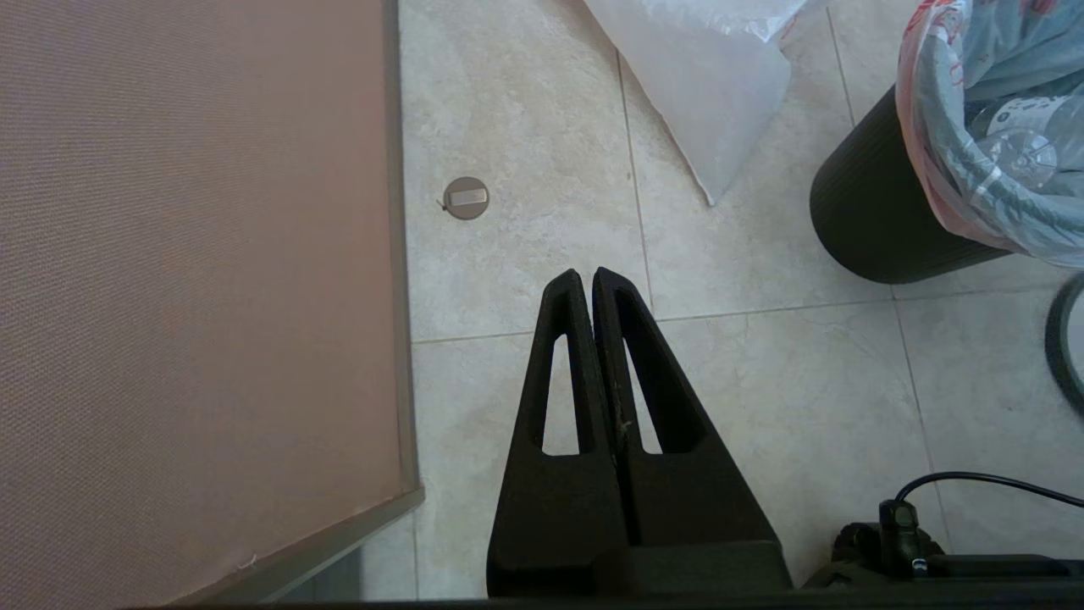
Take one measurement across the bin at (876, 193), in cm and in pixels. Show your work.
Physical span: about 19.0 cm
Edges: (841, 143), (935, 276)
Span in the image = sqrt((935 - 841)^2 + (276 - 143)^2) = 163 px
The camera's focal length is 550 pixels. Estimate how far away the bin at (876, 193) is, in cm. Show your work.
Depth = focal length * physical span / span in the image = 550 * 19.0 / 163 = 64.1 cm
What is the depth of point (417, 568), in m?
0.608
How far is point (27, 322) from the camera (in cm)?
21.3
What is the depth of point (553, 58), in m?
0.759
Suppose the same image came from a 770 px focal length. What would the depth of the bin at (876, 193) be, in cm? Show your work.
Depth = focal length * physical span / span in the image = 770 * 19.0 / 163 = 89.8 cm
